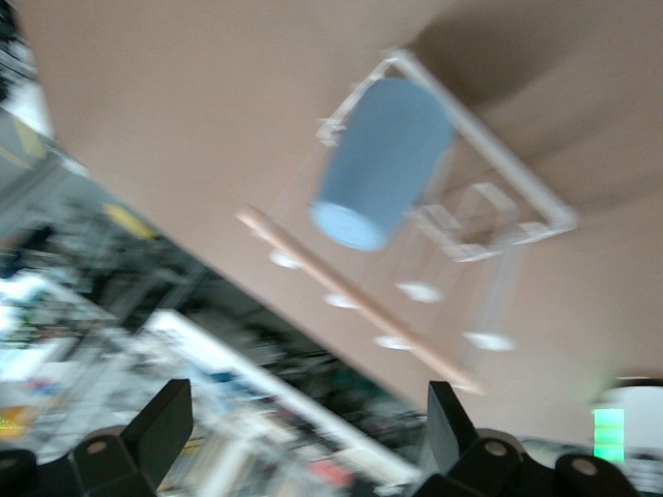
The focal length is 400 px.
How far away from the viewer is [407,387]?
99.1 cm

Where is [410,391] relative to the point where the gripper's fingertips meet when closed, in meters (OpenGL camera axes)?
(0.200, -0.285, -0.835)

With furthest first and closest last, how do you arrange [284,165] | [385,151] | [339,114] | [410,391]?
[410,391] > [284,165] > [339,114] > [385,151]

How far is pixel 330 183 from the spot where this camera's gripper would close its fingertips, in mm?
140

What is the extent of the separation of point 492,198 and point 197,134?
0.394m

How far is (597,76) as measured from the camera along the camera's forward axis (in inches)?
10.86

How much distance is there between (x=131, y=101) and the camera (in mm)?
564

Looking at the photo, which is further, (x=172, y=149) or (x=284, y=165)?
(x=172, y=149)

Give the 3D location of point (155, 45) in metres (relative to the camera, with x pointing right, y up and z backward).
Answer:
(-0.203, 0.236, -0.452)

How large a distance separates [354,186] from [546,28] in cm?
17.2

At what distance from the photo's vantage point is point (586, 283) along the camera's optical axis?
434 millimetres

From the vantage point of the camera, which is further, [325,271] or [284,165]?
[284,165]

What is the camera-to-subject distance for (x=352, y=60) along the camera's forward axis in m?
0.354

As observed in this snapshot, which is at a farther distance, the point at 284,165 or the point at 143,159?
the point at 143,159

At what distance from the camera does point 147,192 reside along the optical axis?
2.573 feet

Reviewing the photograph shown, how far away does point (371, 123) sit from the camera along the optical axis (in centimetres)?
27.3

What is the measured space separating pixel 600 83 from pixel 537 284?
0.255 m

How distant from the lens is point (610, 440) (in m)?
0.538

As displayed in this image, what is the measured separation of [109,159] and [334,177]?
0.661 meters

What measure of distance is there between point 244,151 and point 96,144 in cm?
37.0

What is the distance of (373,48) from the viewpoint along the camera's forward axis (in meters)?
0.335

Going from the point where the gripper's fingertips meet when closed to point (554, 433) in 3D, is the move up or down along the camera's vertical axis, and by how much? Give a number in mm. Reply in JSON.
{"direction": "down", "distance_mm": 298}

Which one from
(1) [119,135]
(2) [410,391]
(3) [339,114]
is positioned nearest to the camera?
(3) [339,114]

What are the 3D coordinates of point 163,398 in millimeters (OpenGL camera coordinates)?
(-57, -48, -132)

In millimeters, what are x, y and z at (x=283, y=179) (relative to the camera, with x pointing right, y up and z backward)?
(-70, 99, -544)

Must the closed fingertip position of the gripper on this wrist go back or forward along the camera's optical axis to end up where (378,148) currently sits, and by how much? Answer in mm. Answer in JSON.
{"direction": "forward", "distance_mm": 94}

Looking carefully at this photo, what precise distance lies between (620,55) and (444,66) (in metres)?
0.116
